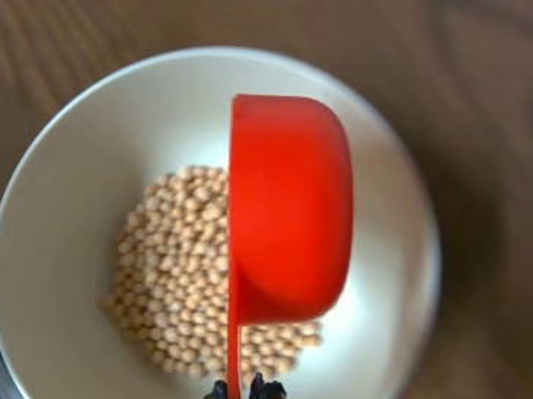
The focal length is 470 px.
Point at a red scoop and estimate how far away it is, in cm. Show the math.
Location: (290, 190)
Edges: (230, 255), (349, 256)
Size in pixels = sqrt((349 - 230)^2 + (256 - 255)^2) = 119 px
Actual size ≈ 2.8 cm
Distance from the camera = focal length * actual size / size in pixels = 470 * 2.8 / 119 = 11.1 cm
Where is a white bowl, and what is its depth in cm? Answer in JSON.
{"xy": [141, 125], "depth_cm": 21.6}
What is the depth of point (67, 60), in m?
0.315
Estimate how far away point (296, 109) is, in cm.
11.5
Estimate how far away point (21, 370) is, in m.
0.177
